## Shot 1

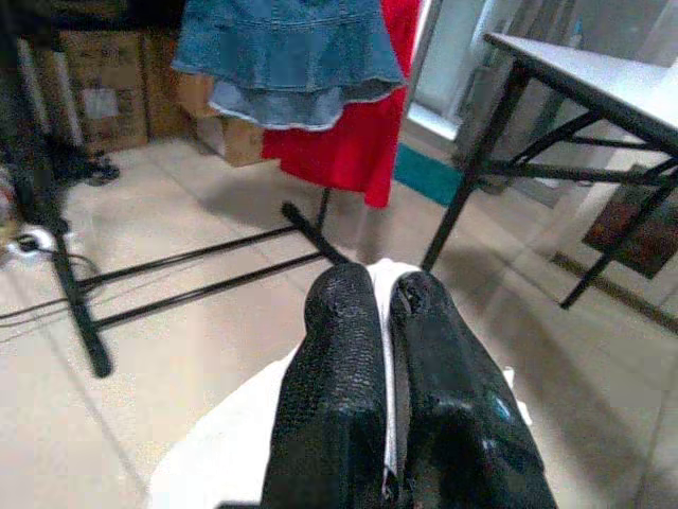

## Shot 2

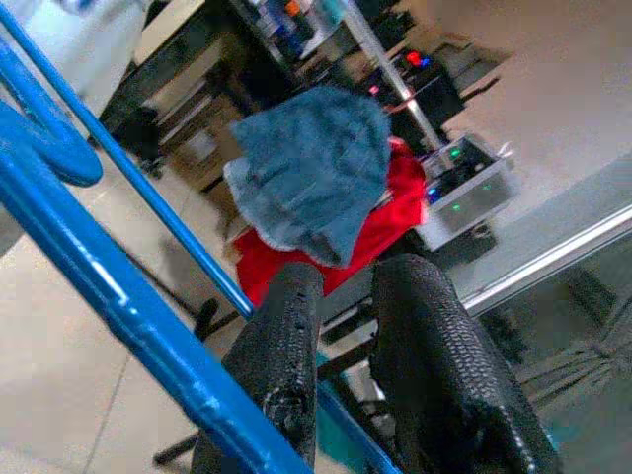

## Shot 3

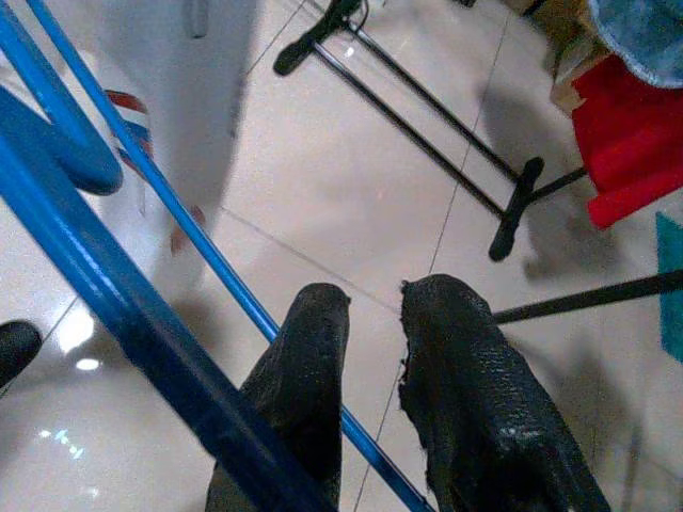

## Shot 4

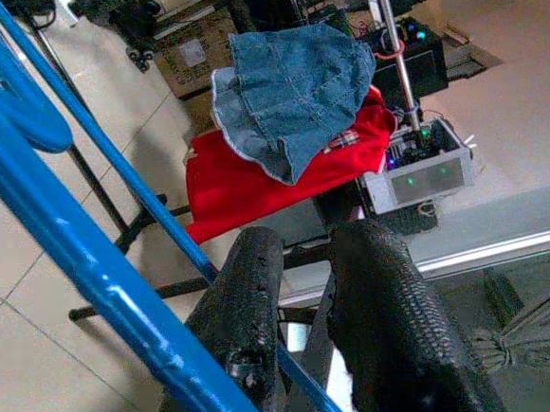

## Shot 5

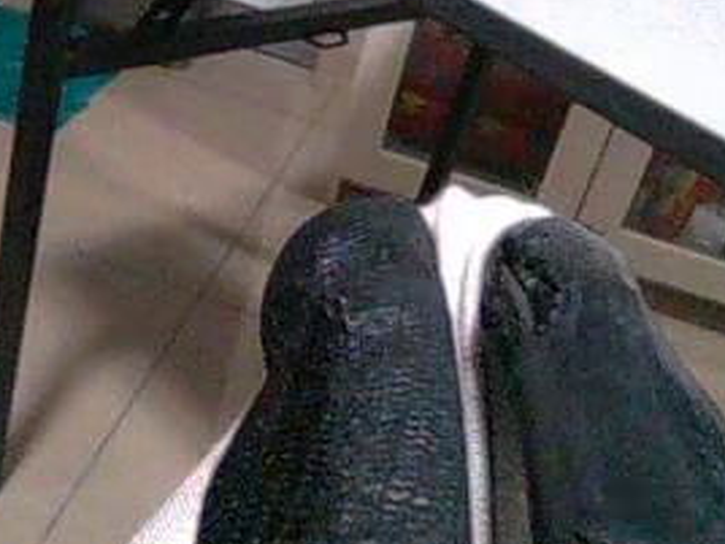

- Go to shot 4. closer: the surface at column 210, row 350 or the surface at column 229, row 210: The surface at column 210, row 350
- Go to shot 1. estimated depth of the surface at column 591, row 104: 56.5 cm
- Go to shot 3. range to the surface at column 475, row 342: 6.8 cm
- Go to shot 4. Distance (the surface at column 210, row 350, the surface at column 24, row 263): 88.7 cm
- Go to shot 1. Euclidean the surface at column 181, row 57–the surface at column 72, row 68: 56.9 cm
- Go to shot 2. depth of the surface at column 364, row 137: 89.4 cm
